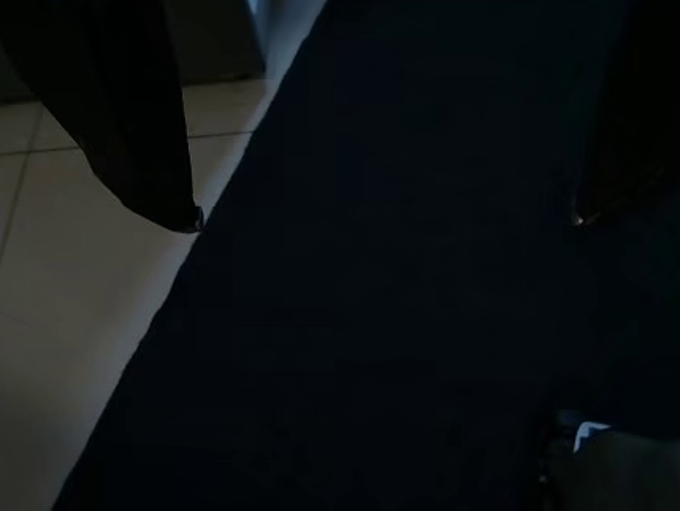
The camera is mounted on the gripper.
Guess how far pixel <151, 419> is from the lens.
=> 0.673 meters
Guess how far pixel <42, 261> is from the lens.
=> 0.799 meters
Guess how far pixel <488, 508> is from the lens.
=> 0.584 meters
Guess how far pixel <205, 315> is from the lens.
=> 0.724 meters
